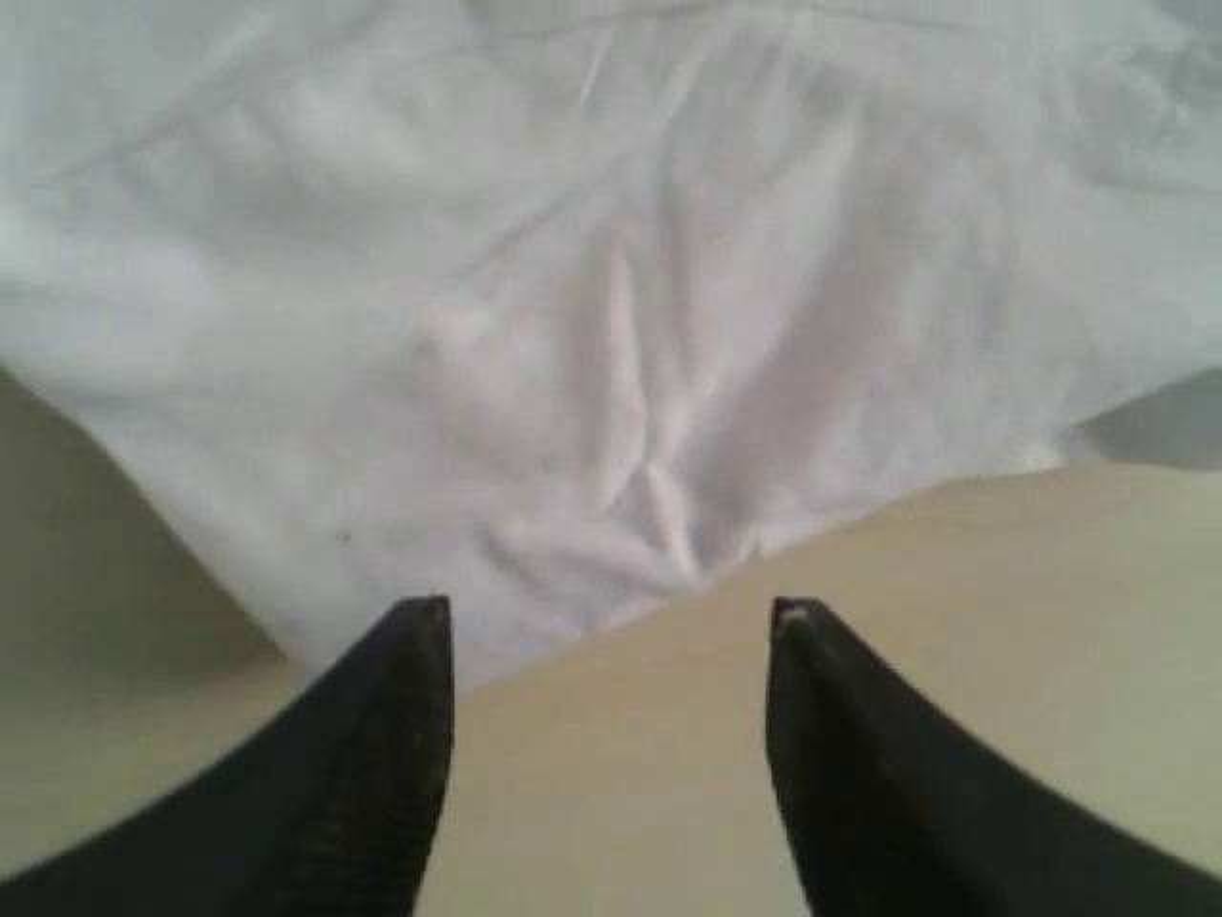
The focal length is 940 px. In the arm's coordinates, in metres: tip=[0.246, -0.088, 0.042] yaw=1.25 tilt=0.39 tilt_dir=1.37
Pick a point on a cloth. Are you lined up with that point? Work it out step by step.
Cloth: pixel (537, 310)
Spot straight below the gripper: (500, 504)
Offset right in the picture ≈ 0.008 m
Offset up in the picture ≈ 0.034 m
Picture right, in the arm's axes = (cos(yaw), sin(yaw)) = (cos(1.25), sin(1.25)) = (0.315, 0.949)
Picture up, in the arm's axes = (-sin(yaw), cos(yaw)) = (-0.949, 0.315)
Move = offset right × picture right + offset up × picture up = 0.008 × (0.315, 0.949) + 0.034 × (-0.949, 0.315) = (-0.030, 0.018) m
New position = tip + move = (0.246, -0.088) + (-0.030, 0.018) = (0.216, -0.070) m
Length of the move = √((-0.030)² + 0.018²) = 0.035 m
Lined up (within 0.02 m)? 0.035 ≥ 0.02, so no
